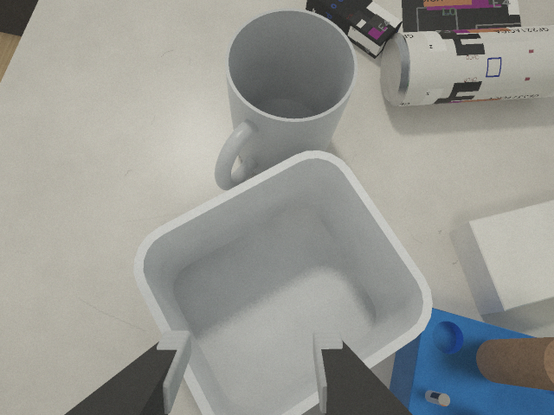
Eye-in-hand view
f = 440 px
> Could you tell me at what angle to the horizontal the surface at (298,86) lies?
88 deg
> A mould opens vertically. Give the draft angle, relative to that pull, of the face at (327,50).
1 deg
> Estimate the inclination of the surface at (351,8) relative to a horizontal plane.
0 deg
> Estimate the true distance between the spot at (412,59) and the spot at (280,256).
165 millimetres
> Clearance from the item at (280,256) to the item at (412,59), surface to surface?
98 millimetres
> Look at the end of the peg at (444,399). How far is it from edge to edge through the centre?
6 millimetres
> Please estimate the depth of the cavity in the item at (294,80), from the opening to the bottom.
92 millimetres
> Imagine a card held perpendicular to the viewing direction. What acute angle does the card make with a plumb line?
72 deg
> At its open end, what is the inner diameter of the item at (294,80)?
71 millimetres
